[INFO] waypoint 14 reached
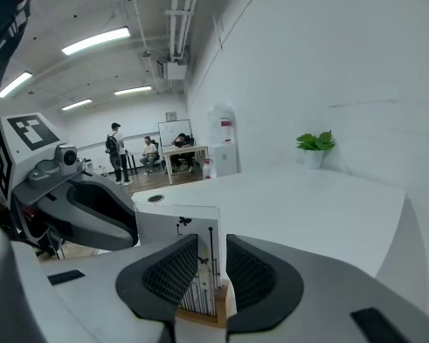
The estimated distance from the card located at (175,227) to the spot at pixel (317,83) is 72.9 centimeters.
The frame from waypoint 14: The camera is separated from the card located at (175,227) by 10.5 centimeters.
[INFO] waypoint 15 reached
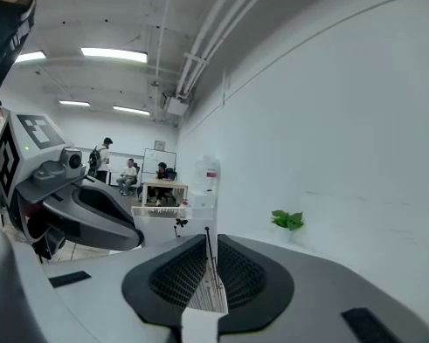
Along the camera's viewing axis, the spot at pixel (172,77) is 246.8 centimeters out.
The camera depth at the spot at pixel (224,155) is 137.6 centimeters.
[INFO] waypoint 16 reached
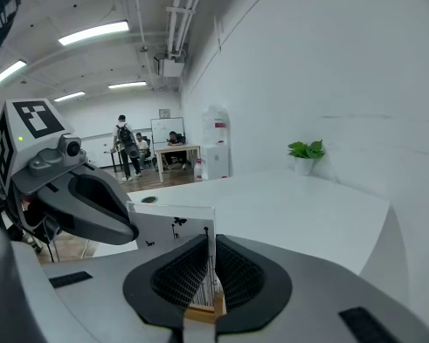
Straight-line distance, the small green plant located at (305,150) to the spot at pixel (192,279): 64.1 centimeters.
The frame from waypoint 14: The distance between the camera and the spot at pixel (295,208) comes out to 29.4 centimeters.
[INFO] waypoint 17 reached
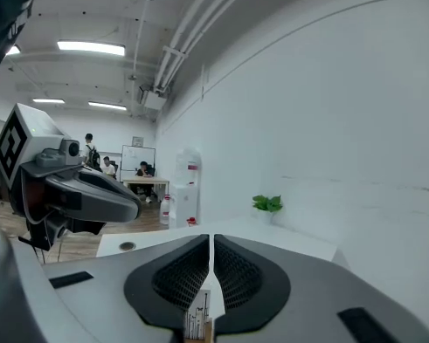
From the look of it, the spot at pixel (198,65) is 166.0 centimeters from the camera.
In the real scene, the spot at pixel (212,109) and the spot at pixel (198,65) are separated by 102.3 centimeters, point to point.
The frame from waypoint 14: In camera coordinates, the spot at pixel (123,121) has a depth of 407.7 centimeters.
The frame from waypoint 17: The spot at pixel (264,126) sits 77.2 centimeters from the camera.
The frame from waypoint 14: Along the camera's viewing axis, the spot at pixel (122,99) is 387.8 centimeters out.
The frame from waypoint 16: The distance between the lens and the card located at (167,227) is 11.1 centimeters.
